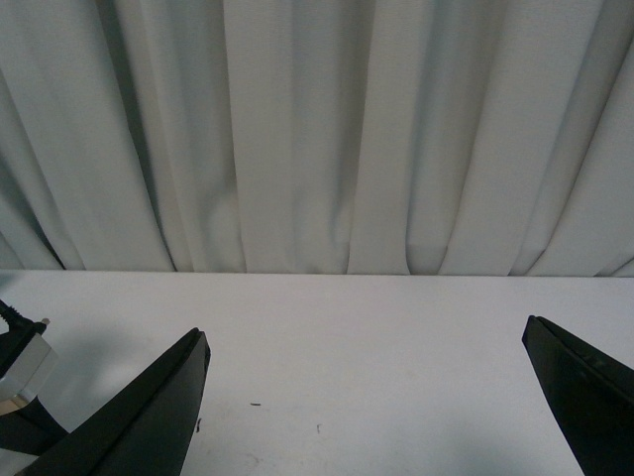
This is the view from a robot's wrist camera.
Depth check: is the spot at pixel (509, 132) in front of the spot at pixel (332, 437) from the camera's point of view? Return a boolean. false
Give the depth of the spot at pixel (390, 109) relative to the camera. A rough figure will do. The spot at pixel (390, 109) sits about 39cm away.
Compute the depth of the spot at pixel (481, 210) in camera coordinates. A rough figure will do. 46cm, roughly.
If you measured straight from the spot at pixel (618, 391) to the spot at pixel (481, 210) with a ruler, what would you get? A rough figure will do. roughly 42cm
Along the viewing direction, how far away is the spot at pixel (469, 414)? A rough figure will do. Around 36cm.
